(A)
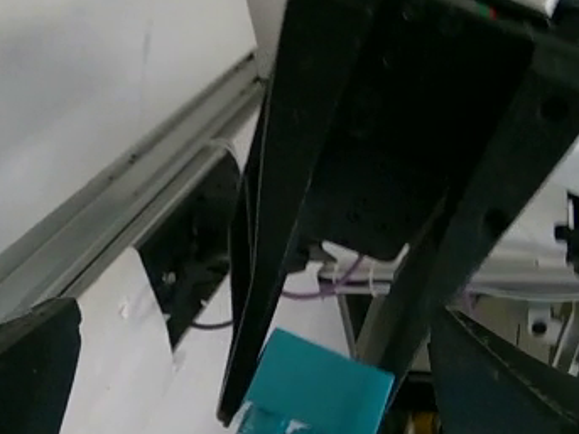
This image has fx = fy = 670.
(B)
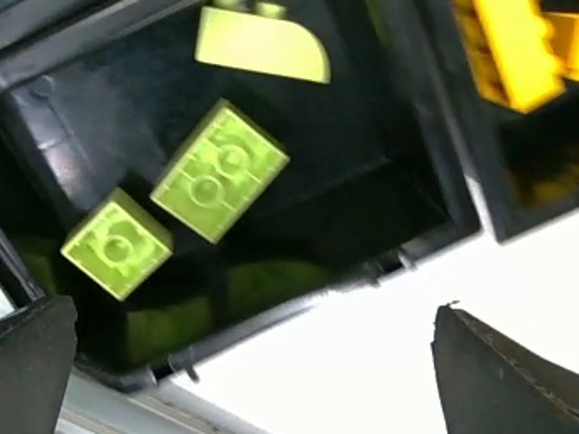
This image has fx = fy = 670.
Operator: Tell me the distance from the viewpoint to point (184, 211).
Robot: 0.269m
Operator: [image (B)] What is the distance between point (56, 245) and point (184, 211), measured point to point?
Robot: 0.057m
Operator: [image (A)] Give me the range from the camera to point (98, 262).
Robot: 0.531m
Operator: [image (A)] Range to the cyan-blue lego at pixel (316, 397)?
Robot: 0.160m
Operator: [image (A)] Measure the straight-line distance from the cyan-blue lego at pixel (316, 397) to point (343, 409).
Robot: 0.007m
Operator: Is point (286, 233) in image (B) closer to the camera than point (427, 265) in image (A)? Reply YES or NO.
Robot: NO
